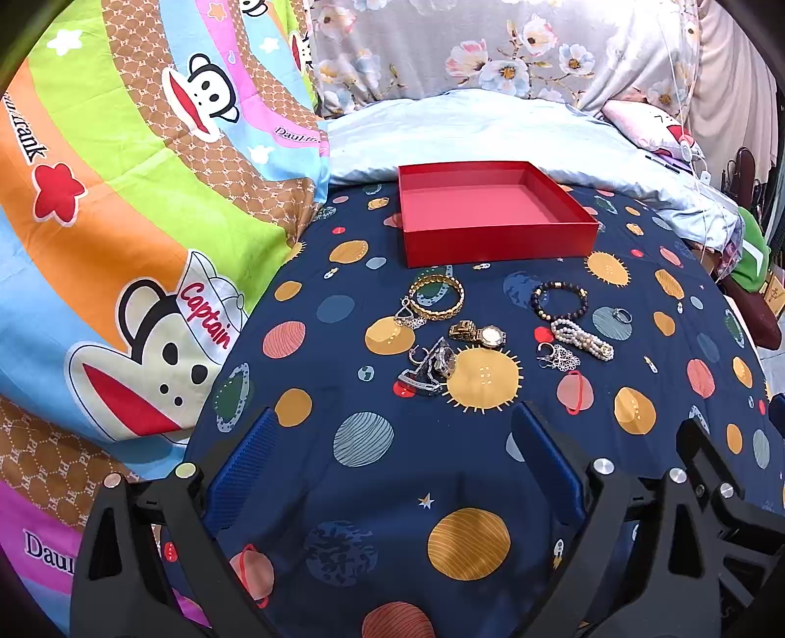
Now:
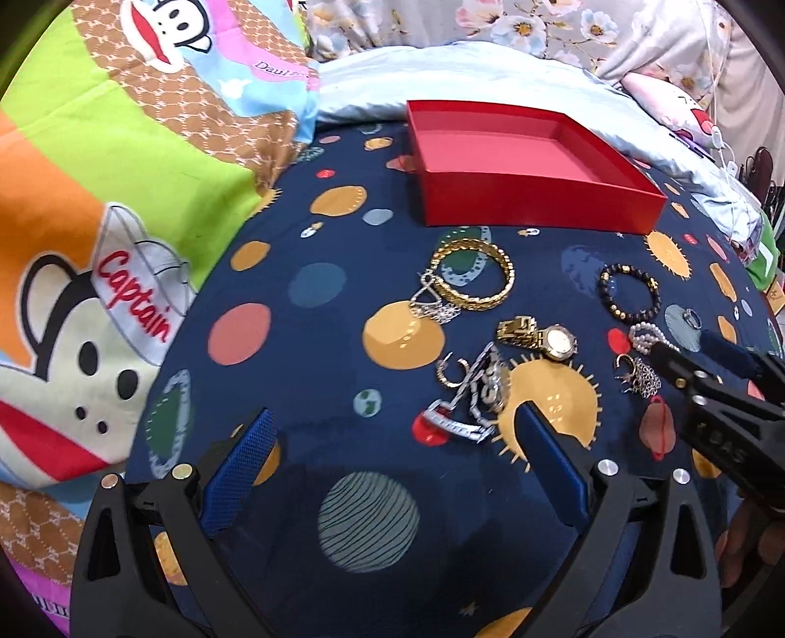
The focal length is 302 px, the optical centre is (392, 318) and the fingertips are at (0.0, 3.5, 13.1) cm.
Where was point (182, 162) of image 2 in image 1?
[234, 222]
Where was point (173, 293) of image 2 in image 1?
[233, 315]
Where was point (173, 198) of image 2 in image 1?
[232, 248]
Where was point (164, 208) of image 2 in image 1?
[226, 255]
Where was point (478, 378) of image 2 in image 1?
[432, 357]
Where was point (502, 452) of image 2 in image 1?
[449, 401]
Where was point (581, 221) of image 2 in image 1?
[524, 254]
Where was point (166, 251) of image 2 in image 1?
[229, 285]
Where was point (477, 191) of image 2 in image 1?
[443, 241]
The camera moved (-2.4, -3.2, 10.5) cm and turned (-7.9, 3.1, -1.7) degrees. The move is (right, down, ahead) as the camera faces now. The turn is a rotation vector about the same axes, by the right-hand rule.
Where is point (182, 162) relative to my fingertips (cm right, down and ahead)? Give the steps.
Match in image 1: (234, 222)
Lens distortion: too large to triangulate
Depth ~ 19.5 cm
Right of the camera ~ -18.9 cm
Down from the camera ~ -14.0 cm
Offset = (right, down, depth) - fingertips = (-18.9, -14.0, 19.5) - (0.0, 3.5, 13.1) = (-18.9, -17.5, 6.4) cm
If I closed now, would that point be between the fingertips? no
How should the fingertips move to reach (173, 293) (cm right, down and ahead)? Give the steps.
Match in image 1: (233, 315)
Lens distortion: too large to triangulate
Depth ~ 19.6 cm
Right of the camera ~ -17.6 cm
Down from the camera ~ -2.0 cm
Offset = (right, down, depth) - fingertips = (-17.6, -2.0, 19.6) - (0.0, 3.5, 13.1) = (-17.6, -5.5, 6.5) cm
If I closed now, would that point be between the fingertips? no
